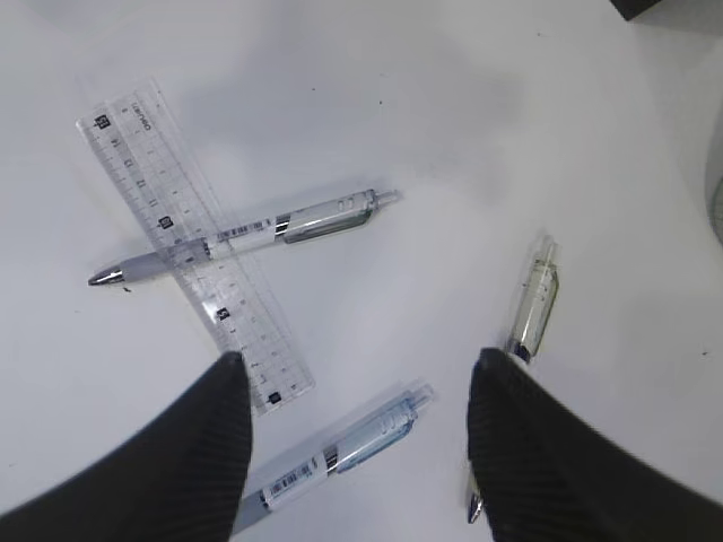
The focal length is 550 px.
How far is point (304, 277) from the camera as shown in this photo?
0.276 m

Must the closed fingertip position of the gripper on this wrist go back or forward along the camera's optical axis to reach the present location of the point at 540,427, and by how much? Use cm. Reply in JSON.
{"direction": "back", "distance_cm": 3.6}

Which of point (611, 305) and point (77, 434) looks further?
point (611, 305)

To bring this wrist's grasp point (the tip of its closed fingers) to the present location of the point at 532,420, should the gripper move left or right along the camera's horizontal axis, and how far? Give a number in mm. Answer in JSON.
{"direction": "right", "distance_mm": 28}

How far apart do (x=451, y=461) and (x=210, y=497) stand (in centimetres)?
22.1

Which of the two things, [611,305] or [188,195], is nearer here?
[188,195]

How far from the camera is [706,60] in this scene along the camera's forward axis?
303mm

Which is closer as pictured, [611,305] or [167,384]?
[167,384]

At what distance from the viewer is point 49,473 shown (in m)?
0.261

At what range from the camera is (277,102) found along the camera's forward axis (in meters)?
0.271

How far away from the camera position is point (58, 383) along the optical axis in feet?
0.855

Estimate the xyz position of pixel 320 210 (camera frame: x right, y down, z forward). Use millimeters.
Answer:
(-21, -18, 268)

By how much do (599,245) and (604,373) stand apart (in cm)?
6.9

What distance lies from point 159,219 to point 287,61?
0.098m

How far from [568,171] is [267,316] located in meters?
0.173

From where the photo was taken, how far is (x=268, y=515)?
10.61 inches

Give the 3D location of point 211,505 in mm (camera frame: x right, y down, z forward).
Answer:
(-25, 42, 92)

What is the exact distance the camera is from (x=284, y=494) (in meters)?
0.266

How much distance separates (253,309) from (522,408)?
194 millimetres

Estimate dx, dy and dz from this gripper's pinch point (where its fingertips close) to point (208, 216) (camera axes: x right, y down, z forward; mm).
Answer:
(-71, -41, 137)

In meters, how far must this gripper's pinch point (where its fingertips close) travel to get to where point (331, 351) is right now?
0.160

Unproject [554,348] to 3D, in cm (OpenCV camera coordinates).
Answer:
(10.1, 5.3, 29.5)

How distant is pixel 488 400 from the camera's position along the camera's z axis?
10.5cm

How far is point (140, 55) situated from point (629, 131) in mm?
250

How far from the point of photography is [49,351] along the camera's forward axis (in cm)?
26.0
